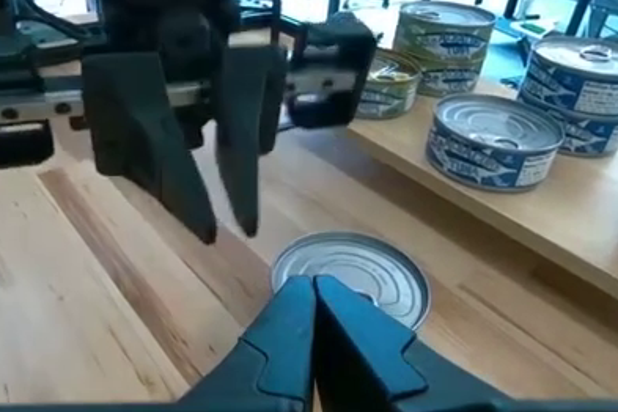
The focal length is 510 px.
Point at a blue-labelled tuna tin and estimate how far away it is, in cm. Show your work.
Location: (496, 139)
Edge pixels: (432, 127), (552, 159)
Size in pixels = √((552 - 432)² + (159 - 127)²) = 124 px
True size ≈ 7.7 cm
Distance from the camera = focal length · true size / size in pixels = 510 · 7.7 / 124 = 31.7 cm
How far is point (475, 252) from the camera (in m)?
0.356
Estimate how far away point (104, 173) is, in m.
0.220
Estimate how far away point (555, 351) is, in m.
0.288
